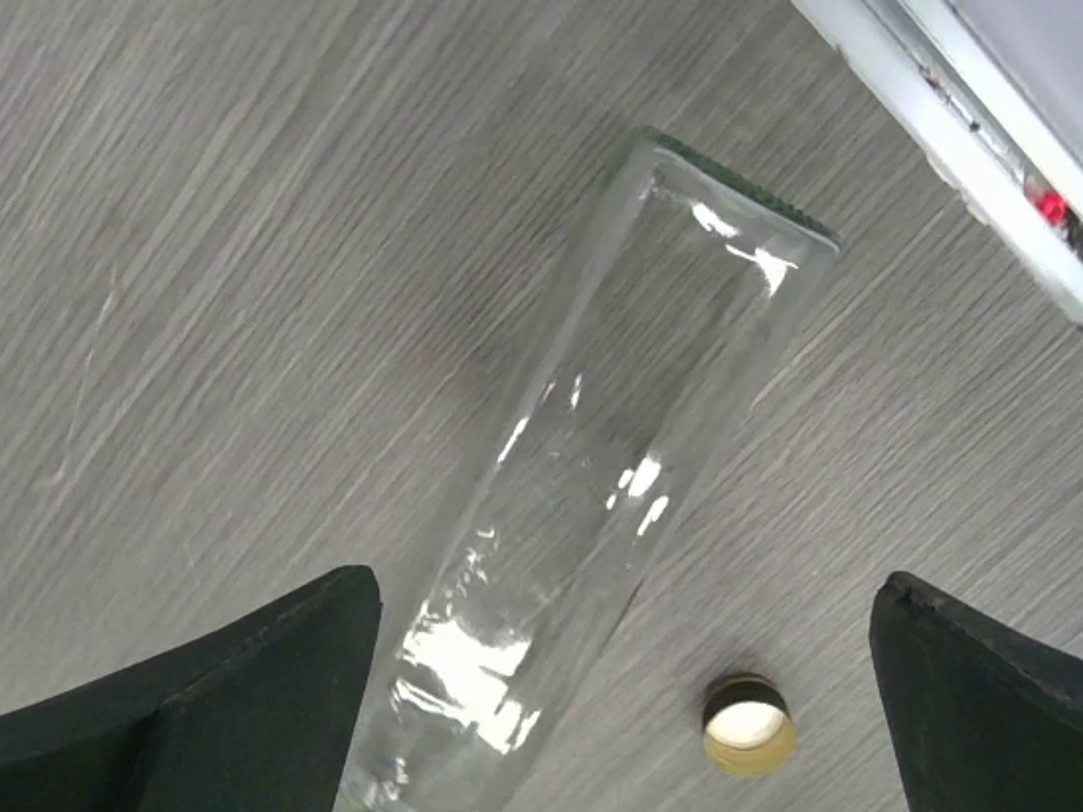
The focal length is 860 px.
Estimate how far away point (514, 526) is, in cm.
26.1
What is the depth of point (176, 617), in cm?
27.1
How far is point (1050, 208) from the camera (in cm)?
26.6
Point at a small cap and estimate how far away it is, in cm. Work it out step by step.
Location: (746, 722)
Opposite edges: (749, 674), (749, 775)
Size in the image = 775 − 674 = 101 px
Real size ≈ 3.2 cm
Distance = focal length × real size / size in the image = 860 × 3.2 / 101 = 27.2 cm
